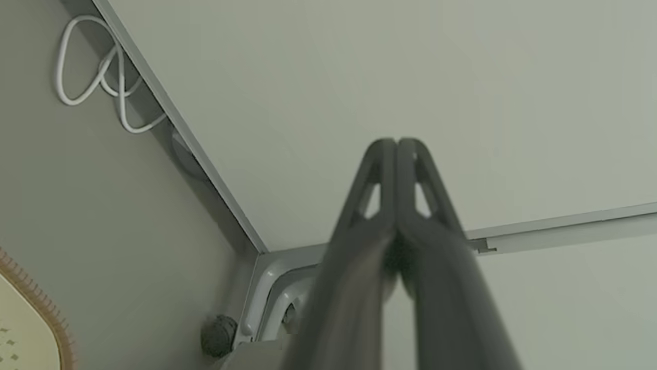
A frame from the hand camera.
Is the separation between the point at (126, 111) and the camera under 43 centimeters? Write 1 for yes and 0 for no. 0
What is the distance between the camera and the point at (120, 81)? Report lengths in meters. 0.793 meters
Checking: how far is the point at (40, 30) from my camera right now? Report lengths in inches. 26.9 inches
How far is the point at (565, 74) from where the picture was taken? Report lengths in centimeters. 63.7 centimeters
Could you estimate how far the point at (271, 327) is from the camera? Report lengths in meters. 1.006 meters
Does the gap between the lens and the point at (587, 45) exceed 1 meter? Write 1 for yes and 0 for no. 0
